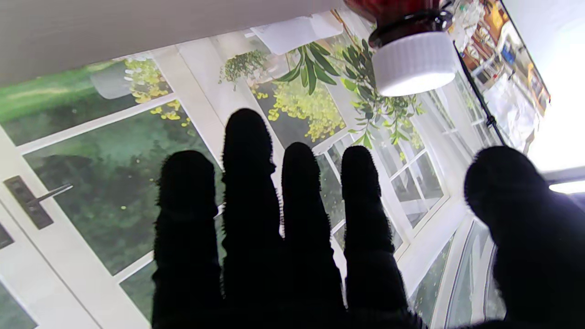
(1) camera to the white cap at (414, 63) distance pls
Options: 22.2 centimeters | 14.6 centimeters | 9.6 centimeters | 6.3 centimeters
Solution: 9.6 centimeters
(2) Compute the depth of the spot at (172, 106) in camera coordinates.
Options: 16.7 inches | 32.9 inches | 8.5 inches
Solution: 16.7 inches
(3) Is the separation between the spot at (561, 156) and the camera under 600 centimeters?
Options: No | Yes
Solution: Yes
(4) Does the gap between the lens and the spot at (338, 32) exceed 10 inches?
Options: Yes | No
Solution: Yes
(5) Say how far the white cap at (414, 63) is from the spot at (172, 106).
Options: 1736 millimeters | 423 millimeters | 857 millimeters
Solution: 423 millimeters
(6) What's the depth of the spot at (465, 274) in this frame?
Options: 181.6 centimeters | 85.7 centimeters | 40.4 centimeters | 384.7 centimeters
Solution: 85.7 centimeters
